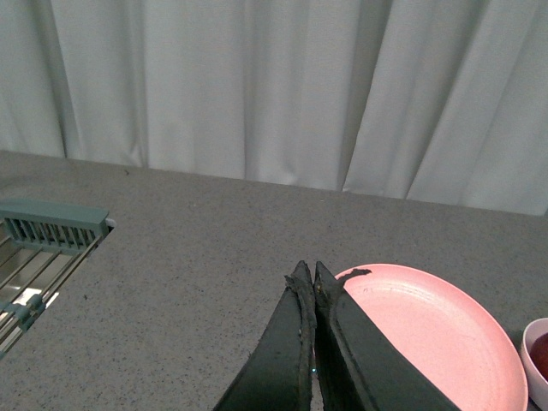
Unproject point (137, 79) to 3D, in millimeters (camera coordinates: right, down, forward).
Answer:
(-257, -249, 642)

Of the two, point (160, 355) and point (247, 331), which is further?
point (247, 331)

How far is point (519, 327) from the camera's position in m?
0.44

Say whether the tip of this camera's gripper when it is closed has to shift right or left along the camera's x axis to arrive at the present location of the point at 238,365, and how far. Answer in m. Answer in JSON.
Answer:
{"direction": "left", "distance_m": 0.048}

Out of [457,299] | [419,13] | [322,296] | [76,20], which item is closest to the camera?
[322,296]

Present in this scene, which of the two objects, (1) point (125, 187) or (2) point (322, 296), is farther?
(1) point (125, 187)

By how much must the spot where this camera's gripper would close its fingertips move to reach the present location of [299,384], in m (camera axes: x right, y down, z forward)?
(-0.006, 0.012, -0.043)

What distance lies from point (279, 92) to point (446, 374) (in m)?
0.49

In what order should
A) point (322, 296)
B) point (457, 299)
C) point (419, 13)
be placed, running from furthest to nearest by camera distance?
point (419, 13) > point (457, 299) > point (322, 296)

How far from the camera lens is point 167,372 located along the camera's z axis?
362mm

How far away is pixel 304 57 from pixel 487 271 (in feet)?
1.47

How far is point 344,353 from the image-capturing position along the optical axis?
68mm

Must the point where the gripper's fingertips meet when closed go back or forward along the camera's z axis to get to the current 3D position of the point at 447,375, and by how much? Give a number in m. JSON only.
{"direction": "forward", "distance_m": 0.269}

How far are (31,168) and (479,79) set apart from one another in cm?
86.5

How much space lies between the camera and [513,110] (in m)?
0.57

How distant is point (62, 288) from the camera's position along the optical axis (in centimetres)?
45.6

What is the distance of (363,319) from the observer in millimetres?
75

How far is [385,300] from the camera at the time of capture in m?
0.45

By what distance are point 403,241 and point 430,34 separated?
0.33 m

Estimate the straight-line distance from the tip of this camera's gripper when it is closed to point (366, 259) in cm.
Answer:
45.1

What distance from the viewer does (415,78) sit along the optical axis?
0.56 metres

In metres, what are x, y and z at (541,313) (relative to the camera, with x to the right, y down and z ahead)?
(0.364, 0.140, 0.459)

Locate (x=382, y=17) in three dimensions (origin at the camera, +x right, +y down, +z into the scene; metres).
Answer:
(0.171, -0.303, 0.531)

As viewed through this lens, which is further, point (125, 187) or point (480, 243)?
point (125, 187)

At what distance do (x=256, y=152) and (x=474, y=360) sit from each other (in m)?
0.49

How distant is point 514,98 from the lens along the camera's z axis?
1.832ft

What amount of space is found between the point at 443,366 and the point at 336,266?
18.6 cm
